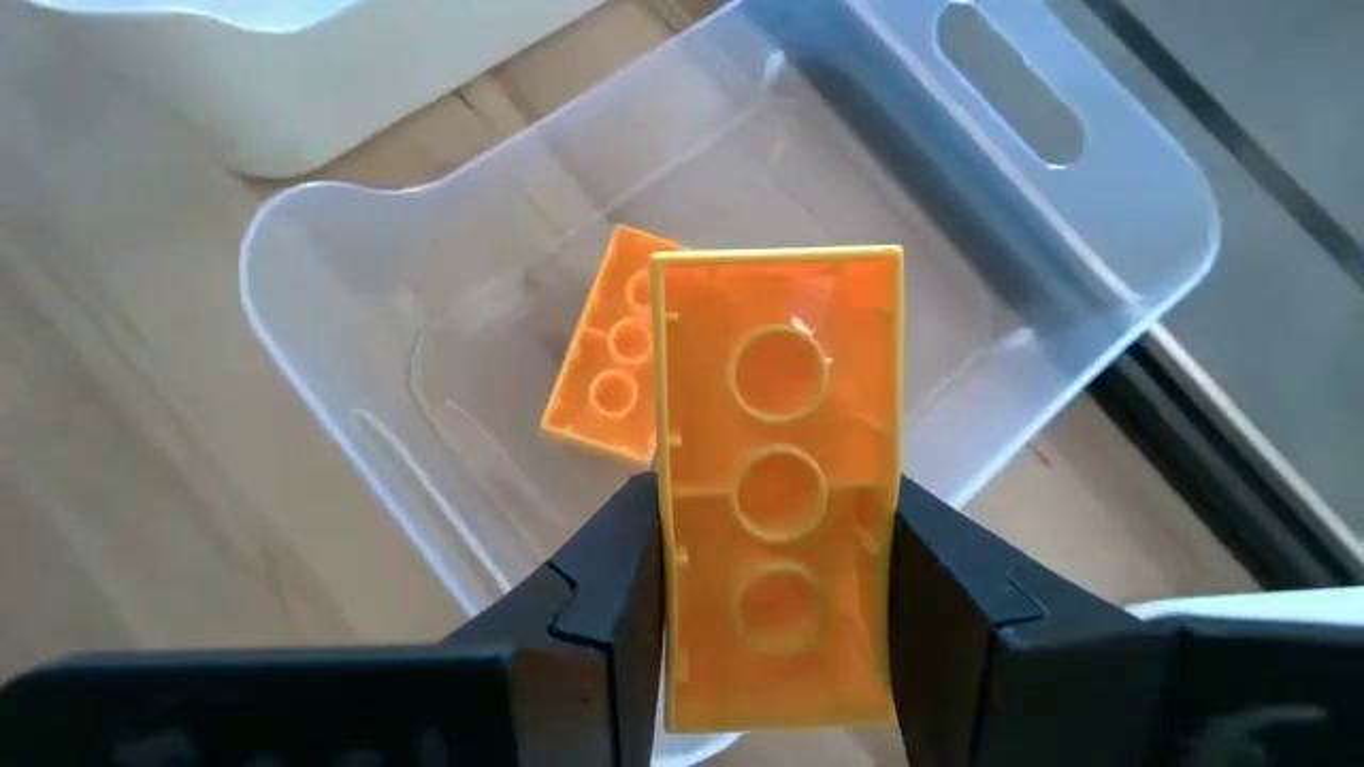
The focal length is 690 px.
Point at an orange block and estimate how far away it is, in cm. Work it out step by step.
Pixel: (778, 320)
Edges: (775, 250), (793, 725)
Span in pixels = sqrt((793 - 775)^2 + (725 - 250)^2) = 475 px
Real span ≈ 6.1 cm
Depth = focal length * real span / span in pixels = 690 * 6.1 / 475 = 8.9 cm
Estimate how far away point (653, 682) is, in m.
0.087
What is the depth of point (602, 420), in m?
0.192
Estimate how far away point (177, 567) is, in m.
0.190
